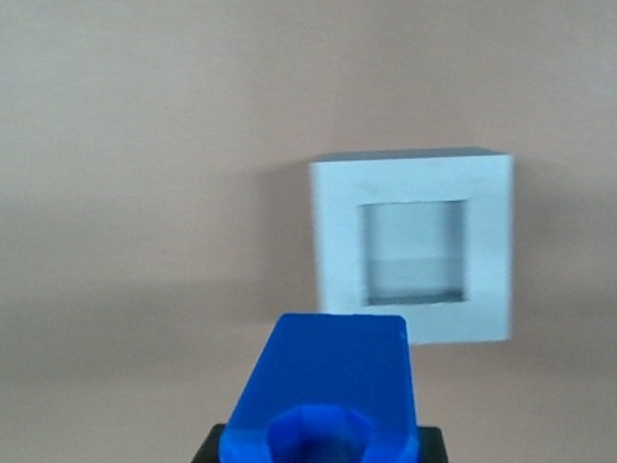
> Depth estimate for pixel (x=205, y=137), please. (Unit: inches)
about 13.8 inches
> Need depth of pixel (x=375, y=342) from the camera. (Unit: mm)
about 174 millimeters
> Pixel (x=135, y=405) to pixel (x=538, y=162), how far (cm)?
about 30.0 centimeters
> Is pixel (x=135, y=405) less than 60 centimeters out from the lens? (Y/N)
Y
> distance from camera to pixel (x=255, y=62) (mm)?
about 341 millimeters
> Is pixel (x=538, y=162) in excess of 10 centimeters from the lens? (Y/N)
Y
